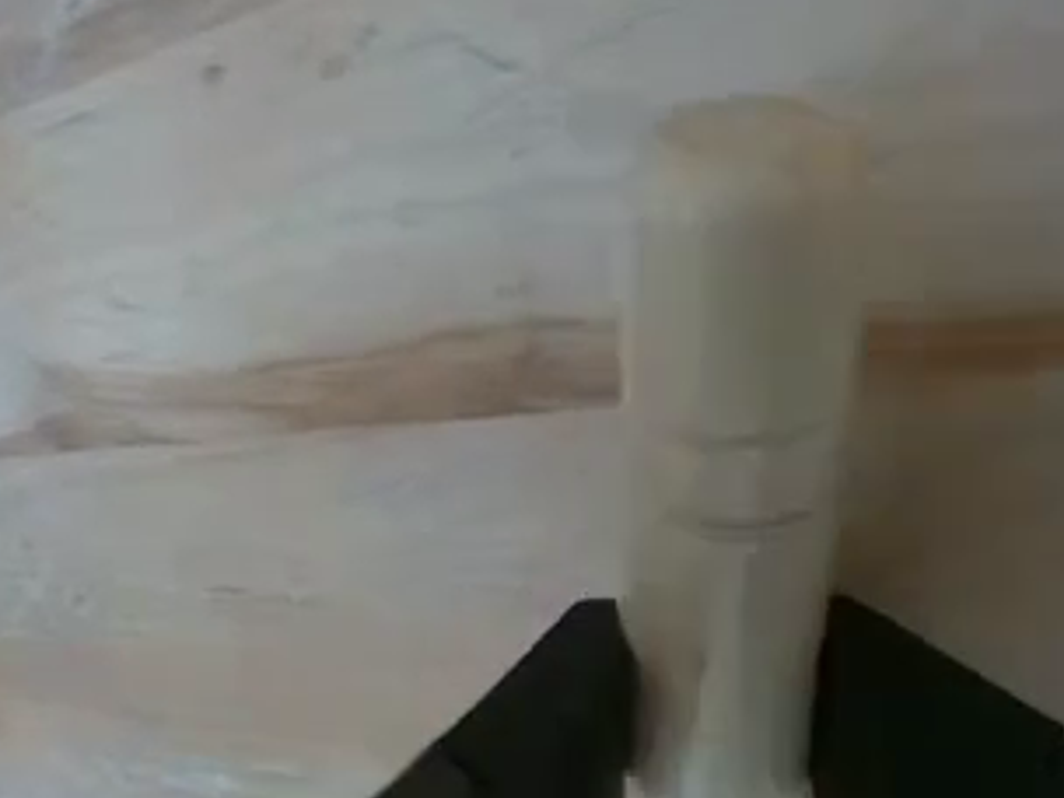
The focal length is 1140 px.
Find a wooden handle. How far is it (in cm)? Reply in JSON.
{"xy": [740, 285], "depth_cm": 8.0}
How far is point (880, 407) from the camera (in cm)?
9.9
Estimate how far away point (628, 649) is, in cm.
9.4
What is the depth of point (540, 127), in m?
0.108
